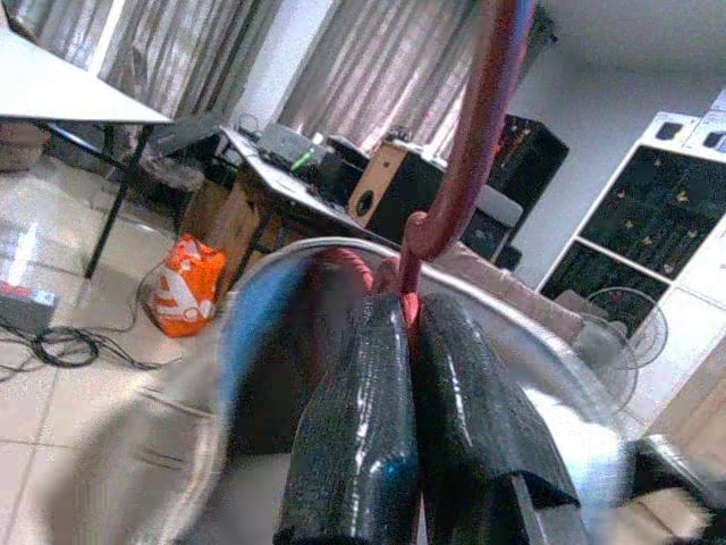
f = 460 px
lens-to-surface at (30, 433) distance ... 1.046 metres
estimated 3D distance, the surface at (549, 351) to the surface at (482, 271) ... 0.905 metres
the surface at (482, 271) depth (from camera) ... 1.089 metres
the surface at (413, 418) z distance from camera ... 0.064 metres
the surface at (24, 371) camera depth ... 1.179 metres
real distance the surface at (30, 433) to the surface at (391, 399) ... 1.299 metres
